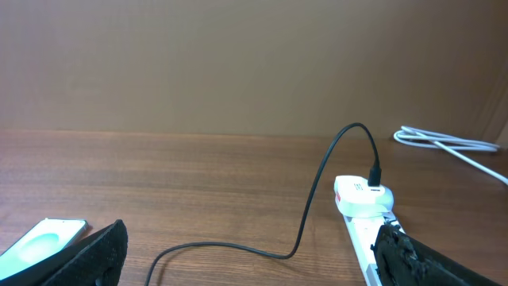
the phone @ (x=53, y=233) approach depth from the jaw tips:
7.0 in
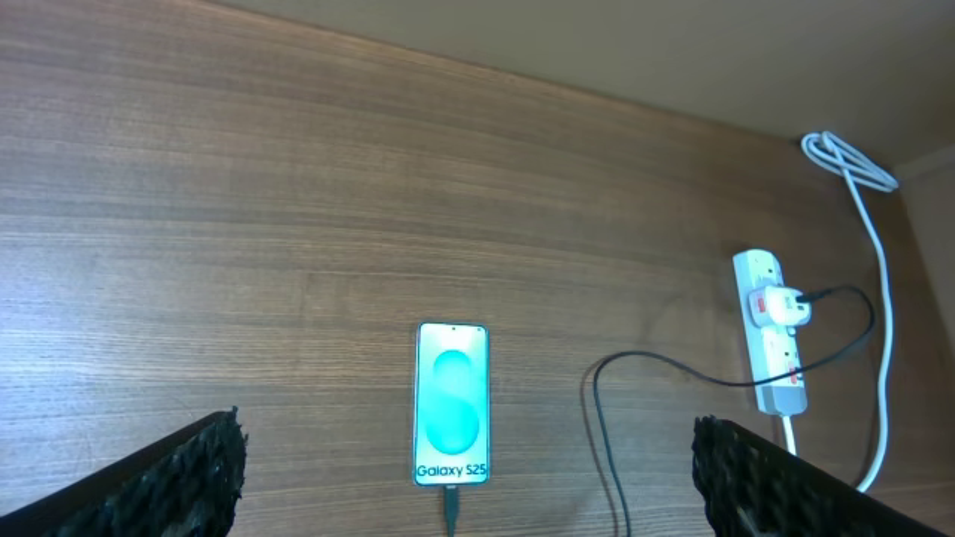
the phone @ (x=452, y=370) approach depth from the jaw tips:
11.8 in
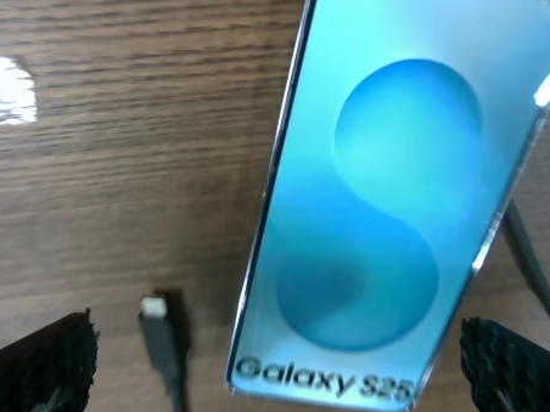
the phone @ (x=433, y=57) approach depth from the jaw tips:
1.3 in
